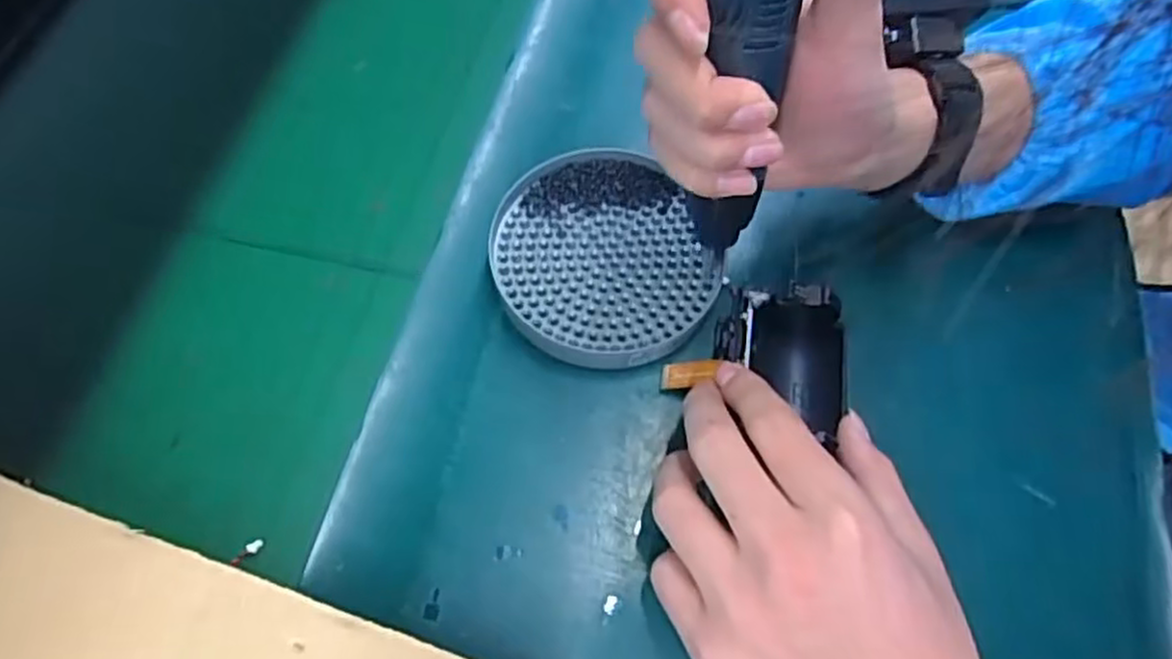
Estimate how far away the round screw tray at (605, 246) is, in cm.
37.1
